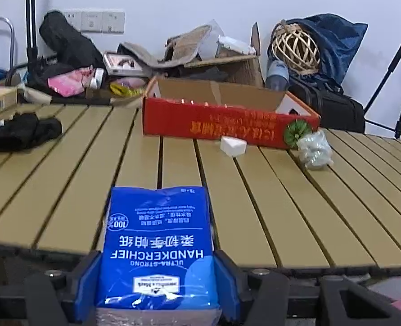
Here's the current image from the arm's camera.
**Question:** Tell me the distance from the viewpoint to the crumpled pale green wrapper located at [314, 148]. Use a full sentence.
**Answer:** Relative to the camera, the crumpled pale green wrapper located at [314, 148] sits at a depth of 541 mm.

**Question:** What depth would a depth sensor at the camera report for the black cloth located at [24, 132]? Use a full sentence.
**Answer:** The estimated depth of the black cloth located at [24, 132] from the camera is 488 mm.

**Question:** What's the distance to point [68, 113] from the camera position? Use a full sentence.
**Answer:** The range from the camera to point [68, 113] is 706 mm.

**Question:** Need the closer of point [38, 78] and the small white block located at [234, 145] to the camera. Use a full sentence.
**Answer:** Looking at point [38, 78] and the small white block located at [234, 145], the camera sits closer to the small white block located at [234, 145].

